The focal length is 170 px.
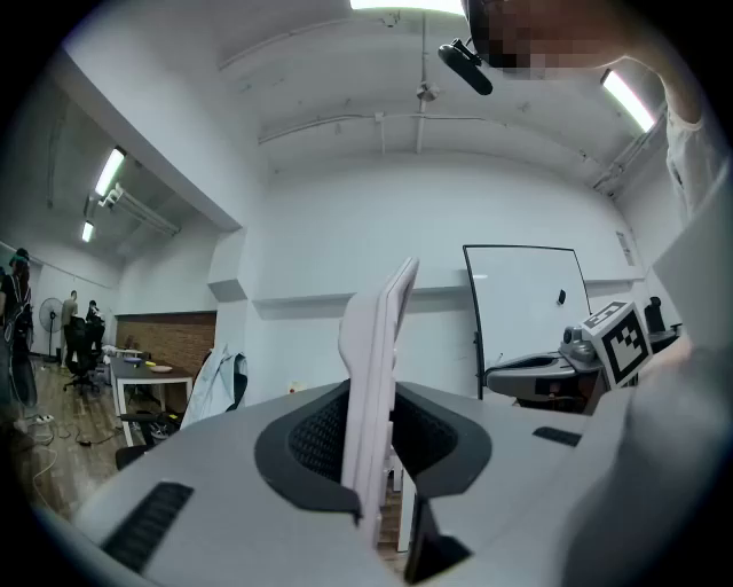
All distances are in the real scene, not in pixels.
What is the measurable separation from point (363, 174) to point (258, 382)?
2.201 metres

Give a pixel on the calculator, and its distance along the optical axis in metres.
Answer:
(377, 380), 0.073 metres

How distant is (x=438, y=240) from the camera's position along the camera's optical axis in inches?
49.80

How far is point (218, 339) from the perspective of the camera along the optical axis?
49.18 inches

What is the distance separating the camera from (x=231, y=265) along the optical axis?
1246 mm

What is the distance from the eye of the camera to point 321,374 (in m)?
1.257

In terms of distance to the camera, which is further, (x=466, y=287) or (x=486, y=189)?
(x=486, y=189)

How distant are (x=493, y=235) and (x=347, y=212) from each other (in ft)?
4.162

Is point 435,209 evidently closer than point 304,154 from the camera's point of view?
Yes

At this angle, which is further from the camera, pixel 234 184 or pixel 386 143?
pixel 386 143

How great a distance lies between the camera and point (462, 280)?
3.783 feet

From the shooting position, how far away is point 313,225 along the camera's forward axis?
1452mm

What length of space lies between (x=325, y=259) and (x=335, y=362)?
81.4cm

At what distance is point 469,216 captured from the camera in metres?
1.295

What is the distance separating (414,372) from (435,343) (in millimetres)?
266

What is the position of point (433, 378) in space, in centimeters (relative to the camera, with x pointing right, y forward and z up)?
(48.6, 114.2, -62.7)

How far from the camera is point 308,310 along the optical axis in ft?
4.647

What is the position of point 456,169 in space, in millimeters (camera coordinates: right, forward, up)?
(938, 1463, 1305)
